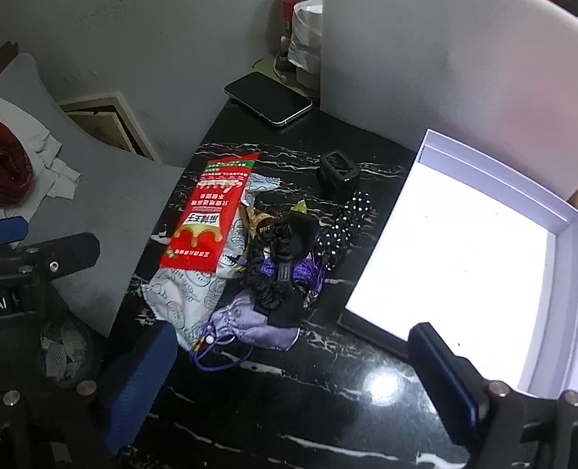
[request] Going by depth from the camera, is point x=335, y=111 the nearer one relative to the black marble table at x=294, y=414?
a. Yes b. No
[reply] b.
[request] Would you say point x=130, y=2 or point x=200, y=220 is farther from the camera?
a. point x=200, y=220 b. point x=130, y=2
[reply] b.
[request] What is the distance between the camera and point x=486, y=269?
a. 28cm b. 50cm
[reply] a.
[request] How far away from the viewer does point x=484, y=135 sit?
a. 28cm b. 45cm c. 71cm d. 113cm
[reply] a.
